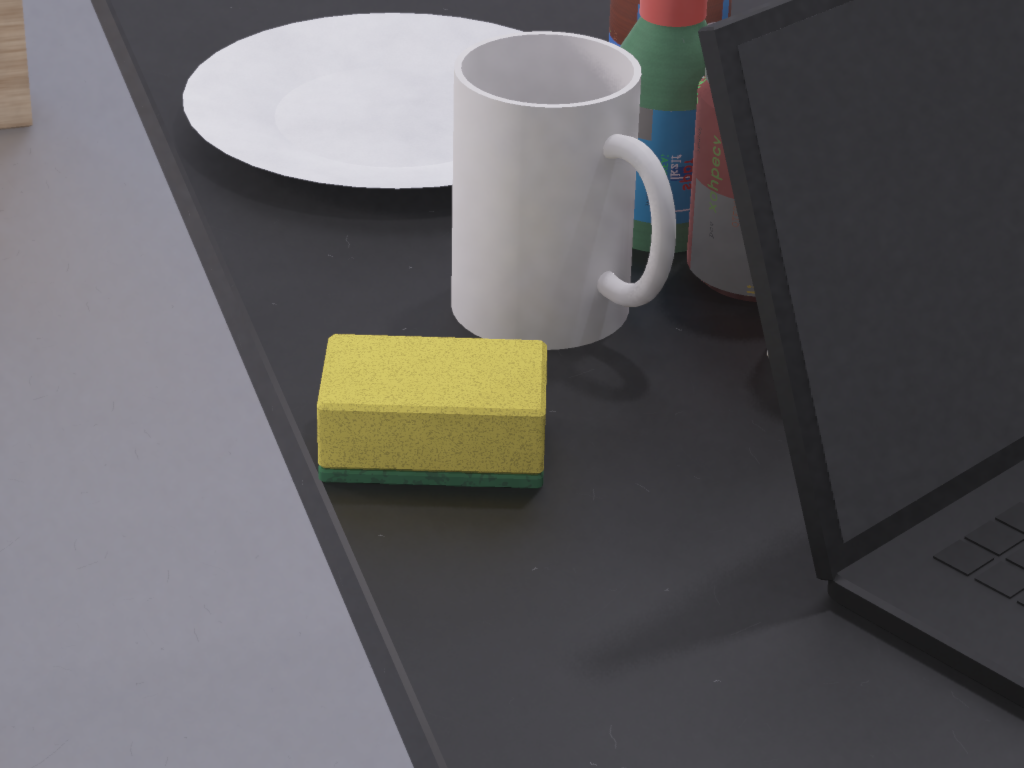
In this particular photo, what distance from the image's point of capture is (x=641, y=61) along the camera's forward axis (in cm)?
111.1

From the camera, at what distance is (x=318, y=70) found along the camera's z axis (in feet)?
4.282

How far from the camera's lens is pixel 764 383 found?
105.1 centimetres

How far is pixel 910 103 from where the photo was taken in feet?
3.038

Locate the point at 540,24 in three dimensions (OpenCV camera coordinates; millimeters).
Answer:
(16, -199, 1379)

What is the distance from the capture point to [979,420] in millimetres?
961

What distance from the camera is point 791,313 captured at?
890 mm

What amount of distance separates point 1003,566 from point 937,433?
2.35 inches

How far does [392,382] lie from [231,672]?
1475 millimetres

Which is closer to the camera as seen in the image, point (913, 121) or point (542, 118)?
point (913, 121)

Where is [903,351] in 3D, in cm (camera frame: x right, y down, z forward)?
(14.6, -1.2, 93.0)

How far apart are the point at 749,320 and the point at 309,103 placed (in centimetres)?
29.6

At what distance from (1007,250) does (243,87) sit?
460 mm

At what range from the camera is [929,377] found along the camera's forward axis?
0.940m

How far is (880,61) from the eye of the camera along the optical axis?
914 mm

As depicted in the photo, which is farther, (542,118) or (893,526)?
(542,118)

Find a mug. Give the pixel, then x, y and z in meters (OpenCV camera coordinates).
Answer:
(551, 190), at (0.016, -0.080, 1.032)
